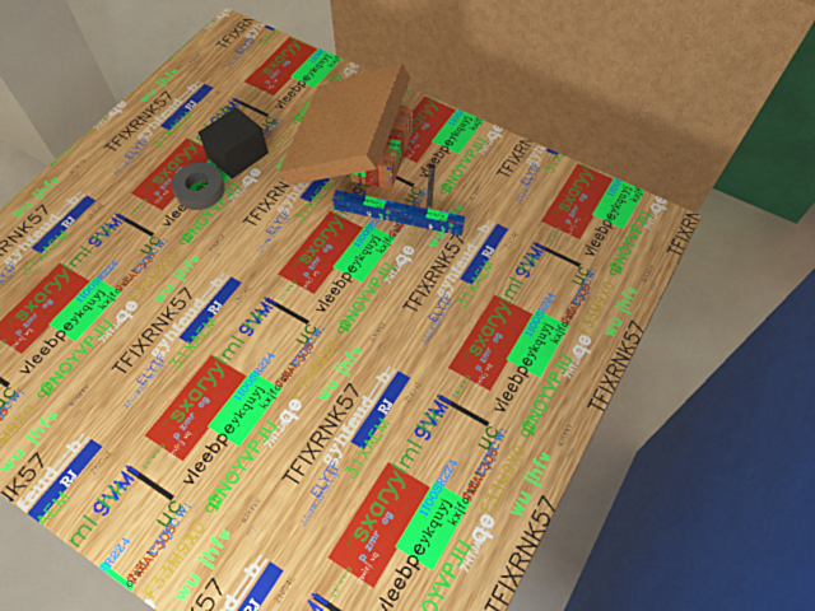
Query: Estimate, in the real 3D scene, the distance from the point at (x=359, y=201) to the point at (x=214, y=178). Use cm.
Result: 20.6 centimetres
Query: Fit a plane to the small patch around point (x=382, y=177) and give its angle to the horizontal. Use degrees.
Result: 90 degrees
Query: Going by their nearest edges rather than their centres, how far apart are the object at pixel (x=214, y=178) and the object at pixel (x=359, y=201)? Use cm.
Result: 15.7 centimetres
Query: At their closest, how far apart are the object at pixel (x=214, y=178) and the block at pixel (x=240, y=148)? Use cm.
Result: 1.0 centimetres
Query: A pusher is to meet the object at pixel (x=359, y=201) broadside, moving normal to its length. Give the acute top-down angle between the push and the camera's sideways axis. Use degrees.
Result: 76 degrees
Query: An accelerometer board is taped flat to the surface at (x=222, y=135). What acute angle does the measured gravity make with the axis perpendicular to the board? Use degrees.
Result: 0 degrees
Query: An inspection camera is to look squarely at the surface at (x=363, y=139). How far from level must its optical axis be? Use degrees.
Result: 61 degrees
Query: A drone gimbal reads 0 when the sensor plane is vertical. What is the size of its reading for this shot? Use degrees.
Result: 61 degrees
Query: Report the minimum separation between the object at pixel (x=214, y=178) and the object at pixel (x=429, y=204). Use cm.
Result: 28.2 centimetres
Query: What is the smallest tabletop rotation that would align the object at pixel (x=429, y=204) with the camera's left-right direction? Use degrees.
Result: 86 degrees
